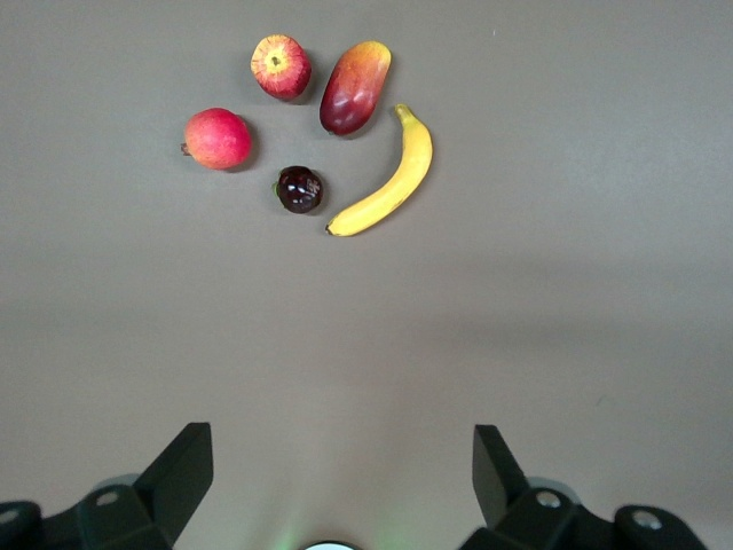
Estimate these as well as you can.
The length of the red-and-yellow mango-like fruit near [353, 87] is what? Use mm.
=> 117 mm end to end.
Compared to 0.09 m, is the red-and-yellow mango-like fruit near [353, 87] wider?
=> No.
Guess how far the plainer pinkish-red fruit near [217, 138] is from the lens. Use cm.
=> Close to 54.1 cm.
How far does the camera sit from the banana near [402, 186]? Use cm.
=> 56.5 cm, roughly.
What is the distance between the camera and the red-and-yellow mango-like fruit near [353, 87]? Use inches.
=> Close to 20.8 in.
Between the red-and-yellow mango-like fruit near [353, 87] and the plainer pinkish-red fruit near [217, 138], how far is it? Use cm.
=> approx 17.7 cm
